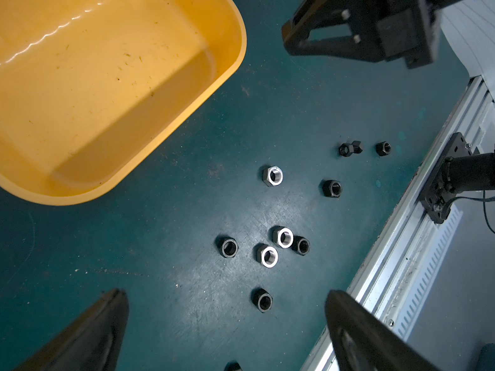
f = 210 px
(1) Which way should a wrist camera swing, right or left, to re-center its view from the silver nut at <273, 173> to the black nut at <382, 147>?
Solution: right
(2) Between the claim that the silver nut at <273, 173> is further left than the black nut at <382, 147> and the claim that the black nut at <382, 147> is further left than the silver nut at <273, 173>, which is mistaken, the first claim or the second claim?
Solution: the second claim
